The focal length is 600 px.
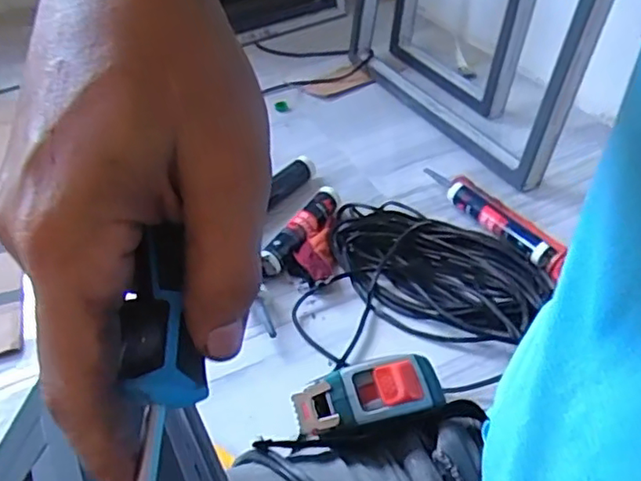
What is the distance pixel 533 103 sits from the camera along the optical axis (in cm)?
130.9

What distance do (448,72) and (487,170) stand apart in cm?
39.2

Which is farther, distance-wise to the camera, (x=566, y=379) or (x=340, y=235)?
(x=340, y=235)

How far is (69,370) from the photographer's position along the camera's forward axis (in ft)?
0.49

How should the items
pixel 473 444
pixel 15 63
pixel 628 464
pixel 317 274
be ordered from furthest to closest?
1. pixel 15 63
2. pixel 317 274
3. pixel 473 444
4. pixel 628 464

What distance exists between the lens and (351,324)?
91.4 cm

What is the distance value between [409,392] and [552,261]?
0.68 meters

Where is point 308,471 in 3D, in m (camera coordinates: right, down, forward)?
(-0.006, 0.121, 0.311)

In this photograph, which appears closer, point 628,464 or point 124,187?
point 124,187

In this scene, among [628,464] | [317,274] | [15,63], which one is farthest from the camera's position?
[15,63]

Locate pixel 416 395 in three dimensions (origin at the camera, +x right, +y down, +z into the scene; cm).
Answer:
(5.5, 8.9, 34.4)

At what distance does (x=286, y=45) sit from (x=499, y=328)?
3.307ft

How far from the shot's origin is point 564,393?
24.7cm

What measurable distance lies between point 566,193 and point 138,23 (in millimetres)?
1102

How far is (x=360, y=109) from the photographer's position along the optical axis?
136.3 cm

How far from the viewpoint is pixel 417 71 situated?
1492 mm

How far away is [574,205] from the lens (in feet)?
3.66

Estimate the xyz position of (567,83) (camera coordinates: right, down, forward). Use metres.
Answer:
(0.420, -0.266, 1.033)

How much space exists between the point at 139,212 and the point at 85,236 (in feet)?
0.05

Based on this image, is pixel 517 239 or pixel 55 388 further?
pixel 517 239

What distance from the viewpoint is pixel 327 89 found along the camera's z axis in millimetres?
1440

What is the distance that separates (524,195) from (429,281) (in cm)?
31.1

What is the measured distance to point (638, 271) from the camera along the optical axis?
22.0cm
